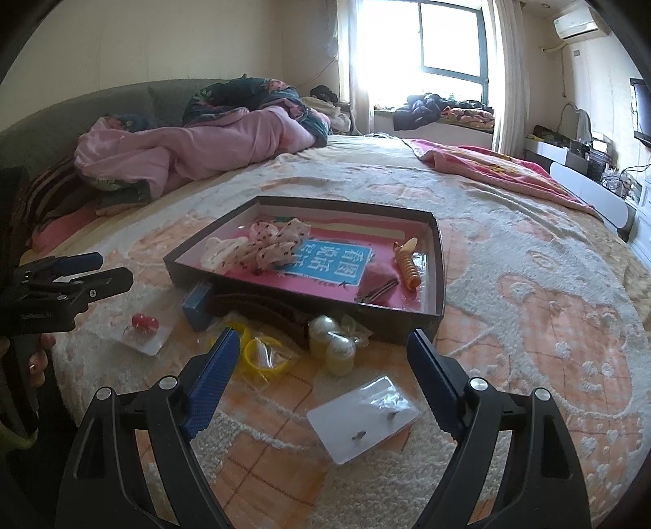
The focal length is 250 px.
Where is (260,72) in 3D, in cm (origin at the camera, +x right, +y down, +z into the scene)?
(-64.7, -203.9, 195.7)

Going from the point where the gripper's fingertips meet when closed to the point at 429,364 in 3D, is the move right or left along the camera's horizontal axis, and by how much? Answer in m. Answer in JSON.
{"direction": "right", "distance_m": 0.040}

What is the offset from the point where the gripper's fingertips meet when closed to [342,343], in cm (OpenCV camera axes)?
(1.2, 1.5, 3.6)

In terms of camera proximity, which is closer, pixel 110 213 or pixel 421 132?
pixel 110 213

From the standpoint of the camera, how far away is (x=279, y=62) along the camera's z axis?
7.131 ft

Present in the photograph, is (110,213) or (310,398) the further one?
(110,213)

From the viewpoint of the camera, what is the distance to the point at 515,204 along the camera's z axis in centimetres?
45.9

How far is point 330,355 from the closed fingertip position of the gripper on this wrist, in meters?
0.04

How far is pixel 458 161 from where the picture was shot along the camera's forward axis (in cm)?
66.1

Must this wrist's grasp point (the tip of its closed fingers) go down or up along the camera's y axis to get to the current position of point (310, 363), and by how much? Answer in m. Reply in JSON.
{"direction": "down", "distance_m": 0.037}

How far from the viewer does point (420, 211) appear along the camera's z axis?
34.4cm

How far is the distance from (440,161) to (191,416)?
82.6cm

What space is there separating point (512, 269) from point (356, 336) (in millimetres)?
263

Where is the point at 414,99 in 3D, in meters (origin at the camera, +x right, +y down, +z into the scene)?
(1.040, -1.905, 2.212)

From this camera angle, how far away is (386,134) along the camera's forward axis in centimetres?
225.2

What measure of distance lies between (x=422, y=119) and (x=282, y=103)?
1.89m

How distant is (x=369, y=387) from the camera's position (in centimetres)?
14.7

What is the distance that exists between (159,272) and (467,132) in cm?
292.7

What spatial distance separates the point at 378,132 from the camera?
7.882 ft

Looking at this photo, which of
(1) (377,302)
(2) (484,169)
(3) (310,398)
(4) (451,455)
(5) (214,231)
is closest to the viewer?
(4) (451,455)

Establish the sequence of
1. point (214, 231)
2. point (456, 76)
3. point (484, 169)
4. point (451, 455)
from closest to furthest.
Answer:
point (451, 455) → point (214, 231) → point (484, 169) → point (456, 76)

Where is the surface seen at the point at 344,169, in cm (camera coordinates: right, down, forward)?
(6.5, -29.1, 70.4)

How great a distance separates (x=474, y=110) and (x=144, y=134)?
9.717 ft

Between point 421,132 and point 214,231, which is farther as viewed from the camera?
point 421,132

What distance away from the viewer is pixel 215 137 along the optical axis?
704 mm

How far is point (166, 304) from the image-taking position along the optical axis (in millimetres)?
240

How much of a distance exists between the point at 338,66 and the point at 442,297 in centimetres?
291.2
